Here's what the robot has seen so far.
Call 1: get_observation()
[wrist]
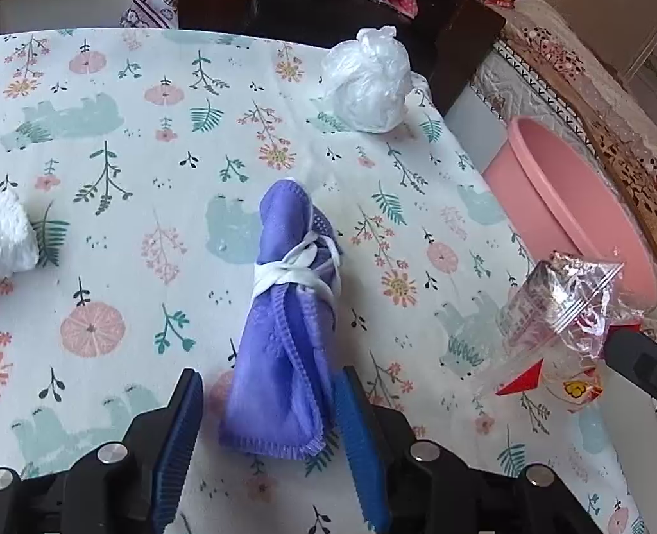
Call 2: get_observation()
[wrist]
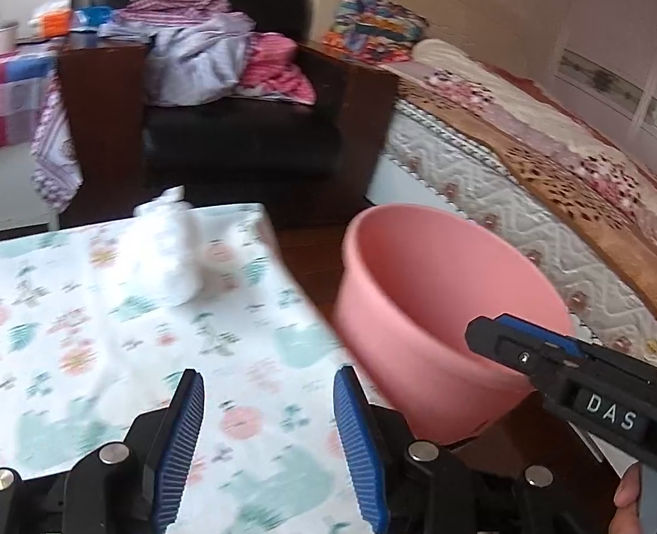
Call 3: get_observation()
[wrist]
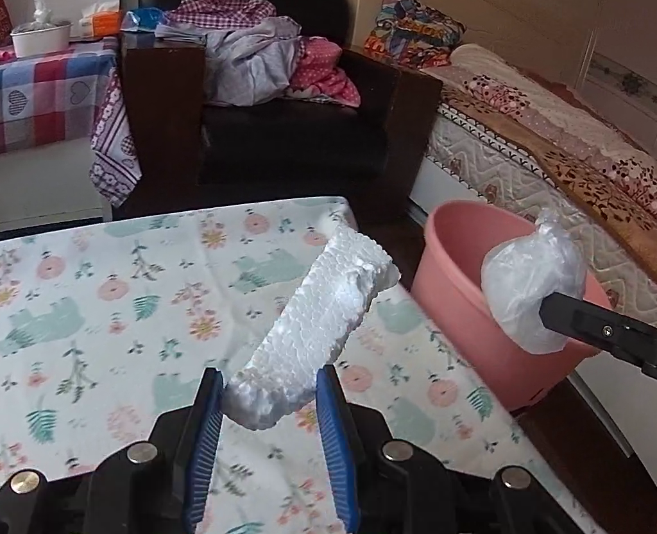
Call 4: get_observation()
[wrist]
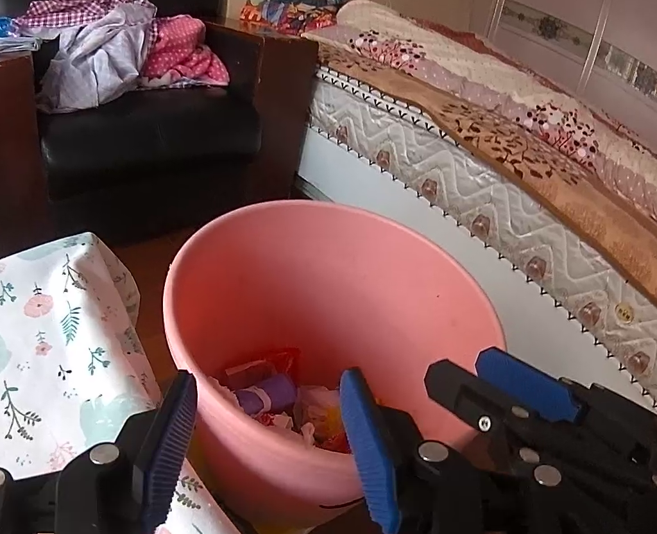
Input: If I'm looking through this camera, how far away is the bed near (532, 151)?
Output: 0.786 m
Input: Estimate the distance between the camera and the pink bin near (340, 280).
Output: 0.361 m
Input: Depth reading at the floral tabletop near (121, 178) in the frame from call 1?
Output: 0.157 m
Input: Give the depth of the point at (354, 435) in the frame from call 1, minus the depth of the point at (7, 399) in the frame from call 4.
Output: -0.068 m
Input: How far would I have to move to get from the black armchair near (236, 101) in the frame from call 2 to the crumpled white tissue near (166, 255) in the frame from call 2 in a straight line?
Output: 0.902 m
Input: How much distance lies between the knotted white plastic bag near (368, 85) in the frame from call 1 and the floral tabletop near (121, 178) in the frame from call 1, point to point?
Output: 0.155 m
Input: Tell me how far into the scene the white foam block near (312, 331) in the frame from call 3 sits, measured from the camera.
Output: 0.144 m
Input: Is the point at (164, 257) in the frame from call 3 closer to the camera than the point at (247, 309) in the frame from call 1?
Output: No
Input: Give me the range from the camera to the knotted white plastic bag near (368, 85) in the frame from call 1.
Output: 0.227 m
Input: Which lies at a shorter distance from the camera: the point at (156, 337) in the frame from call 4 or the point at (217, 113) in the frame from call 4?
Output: The point at (156, 337) in the frame from call 4
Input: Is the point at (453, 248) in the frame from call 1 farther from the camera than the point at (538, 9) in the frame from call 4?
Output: No
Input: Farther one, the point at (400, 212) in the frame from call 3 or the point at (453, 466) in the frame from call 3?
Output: The point at (400, 212) in the frame from call 3
